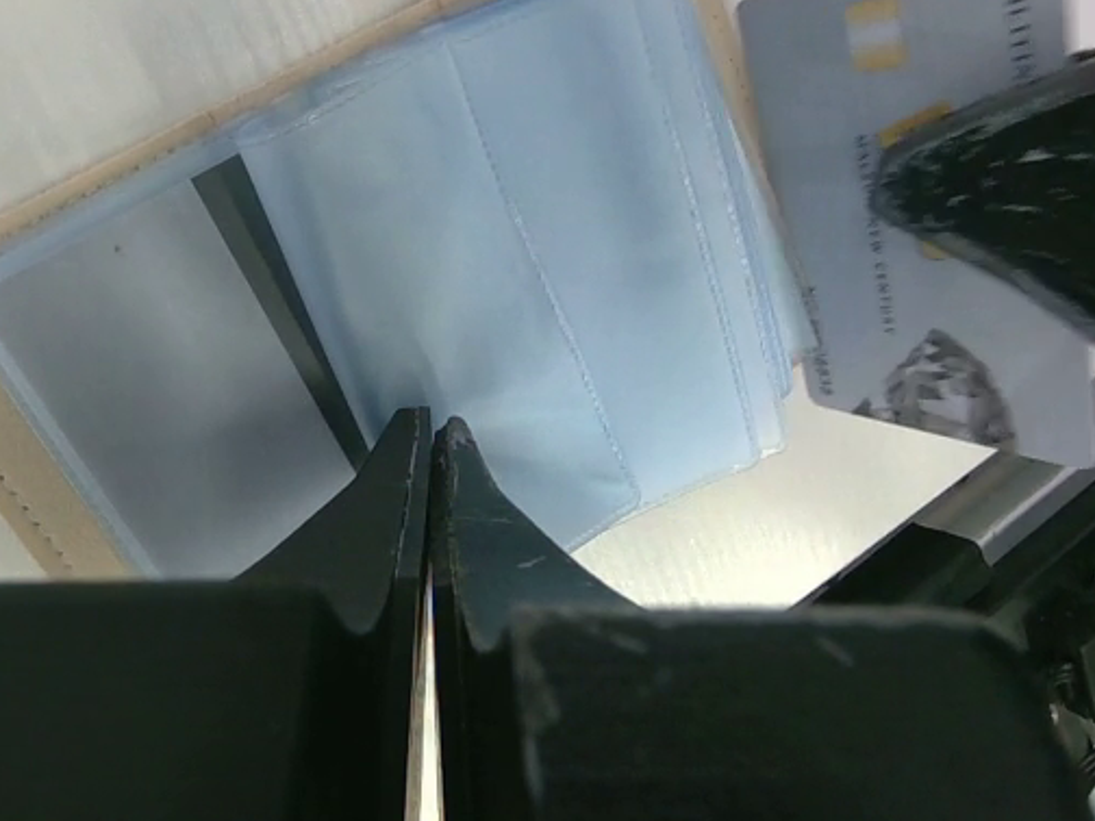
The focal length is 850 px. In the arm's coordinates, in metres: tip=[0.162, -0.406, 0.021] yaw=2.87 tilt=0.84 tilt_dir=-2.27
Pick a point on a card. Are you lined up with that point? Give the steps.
Card: pixel (861, 57)
Where the gripper would land if lowered vertically: (422, 435)
Error right in the image ≈ 0.067 m
Error up in the image ≈ 0.064 m
Image right, in the arm's axes = (cos(yaw), sin(yaw)) = (cos(2.87), sin(2.87)) = (-0.963, 0.268)
Image up, in the arm's axes = (-sin(yaw), cos(yaw)) = (-0.268, -0.963)
Move = error right * image right + error up * image up = 0.067 * (-0.963, 0.268) + 0.064 * (-0.268, -0.963) = (-0.082, -0.044) m
Target = tip + move = (0.162, -0.406) + (-0.082, -0.044) = (0.080, -0.450) m
Distance to move = sqrt((-0.082)^2 + (-0.044)^2) = 0.093 m
Lined up (within 0.02 m)? 0.093 >= 0.02, so no
